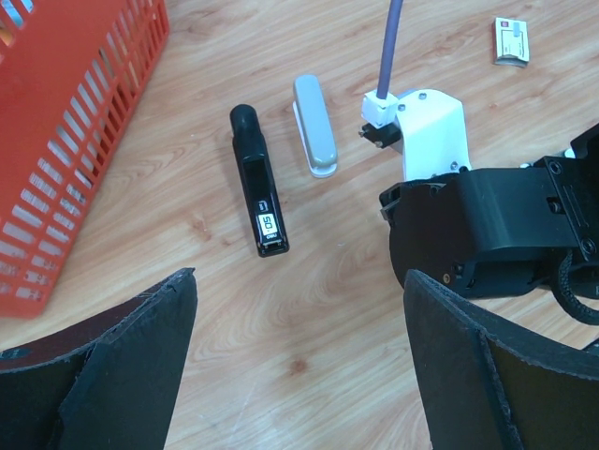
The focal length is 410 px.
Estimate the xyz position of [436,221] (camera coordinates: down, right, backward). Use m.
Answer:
(-0.001, 0.059, -0.175)

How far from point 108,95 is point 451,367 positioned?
0.416 meters

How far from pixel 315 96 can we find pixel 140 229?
0.230 m

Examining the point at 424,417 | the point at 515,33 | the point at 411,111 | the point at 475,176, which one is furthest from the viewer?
the point at 515,33

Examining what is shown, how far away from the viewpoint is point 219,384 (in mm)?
364

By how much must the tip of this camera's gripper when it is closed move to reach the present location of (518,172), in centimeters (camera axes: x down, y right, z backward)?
(-4.1, 9.3, -2.0)

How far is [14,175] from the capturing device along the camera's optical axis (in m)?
0.303

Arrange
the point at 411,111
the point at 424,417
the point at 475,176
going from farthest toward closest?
the point at 424,417
the point at 411,111
the point at 475,176

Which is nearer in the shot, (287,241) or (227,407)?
(227,407)

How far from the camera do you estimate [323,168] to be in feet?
1.391

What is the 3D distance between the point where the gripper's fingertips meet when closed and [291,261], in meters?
0.259

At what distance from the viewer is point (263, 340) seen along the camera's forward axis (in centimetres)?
37.8

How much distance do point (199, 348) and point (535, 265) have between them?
0.296 meters

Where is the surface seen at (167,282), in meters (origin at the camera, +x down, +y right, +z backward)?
(0.018, -0.041, -0.126)

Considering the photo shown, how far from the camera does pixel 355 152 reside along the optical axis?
17.93 inches

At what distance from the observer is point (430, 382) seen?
11.6 cm

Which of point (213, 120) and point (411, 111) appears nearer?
point (411, 111)

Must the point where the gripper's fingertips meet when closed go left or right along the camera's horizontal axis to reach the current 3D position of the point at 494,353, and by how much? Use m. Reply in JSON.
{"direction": "right", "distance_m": 0.039}

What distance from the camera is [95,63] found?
37.3 centimetres

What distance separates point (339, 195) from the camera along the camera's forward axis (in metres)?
0.435

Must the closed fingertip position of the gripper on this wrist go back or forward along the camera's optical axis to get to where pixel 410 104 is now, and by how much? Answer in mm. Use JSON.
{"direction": "forward", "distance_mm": 129}

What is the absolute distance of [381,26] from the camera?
1.733ft

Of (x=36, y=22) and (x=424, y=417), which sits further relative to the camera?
(x=424, y=417)

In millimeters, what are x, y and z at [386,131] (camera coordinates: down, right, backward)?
(-65, 60, -282)

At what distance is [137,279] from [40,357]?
1.158ft

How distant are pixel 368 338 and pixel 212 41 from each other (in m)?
0.410
